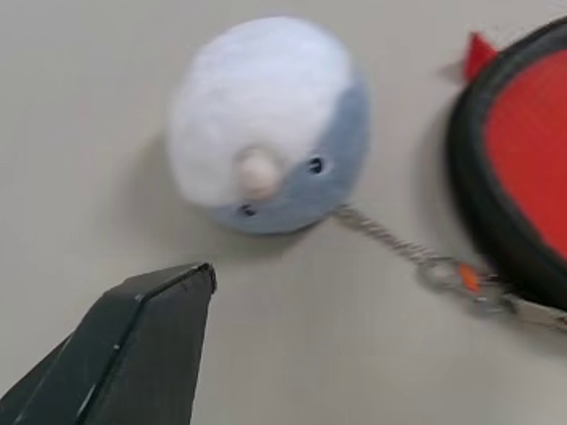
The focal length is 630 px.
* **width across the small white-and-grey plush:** 7 centimetres
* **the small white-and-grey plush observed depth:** 20 centimetres
